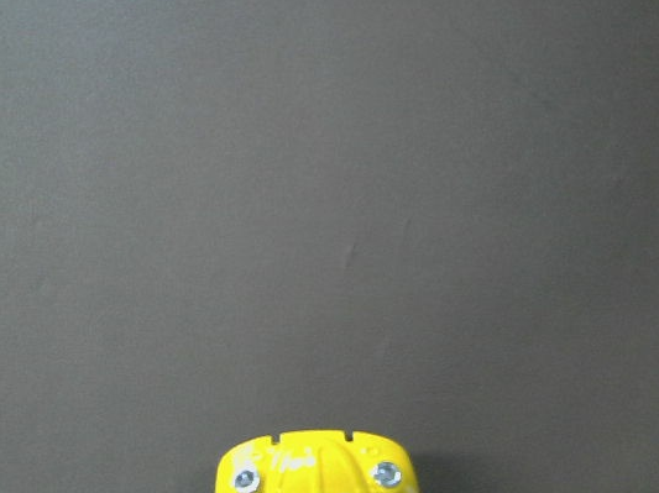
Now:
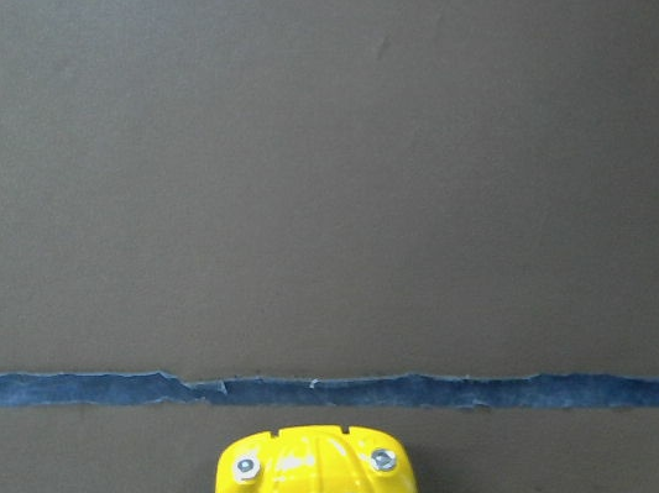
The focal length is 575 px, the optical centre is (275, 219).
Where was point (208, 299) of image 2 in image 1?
out of view
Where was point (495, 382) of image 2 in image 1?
out of view
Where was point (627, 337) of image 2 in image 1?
out of view
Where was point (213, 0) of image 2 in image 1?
[183, 210]
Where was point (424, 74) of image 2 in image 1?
[393, 282]
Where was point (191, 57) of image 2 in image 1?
[163, 270]
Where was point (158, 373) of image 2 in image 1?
out of view
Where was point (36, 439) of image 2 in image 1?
out of view
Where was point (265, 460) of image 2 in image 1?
moved
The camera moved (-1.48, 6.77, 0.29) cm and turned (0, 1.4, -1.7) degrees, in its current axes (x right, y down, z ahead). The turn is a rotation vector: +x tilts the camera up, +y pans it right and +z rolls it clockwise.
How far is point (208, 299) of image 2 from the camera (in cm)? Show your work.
Match in image 1: out of view, so can't triangulate
Depth: about 17.1 cm
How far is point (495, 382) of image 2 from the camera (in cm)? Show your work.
Match in image 1: out of view, so can't triangulate
Depth: about 16.6 cm
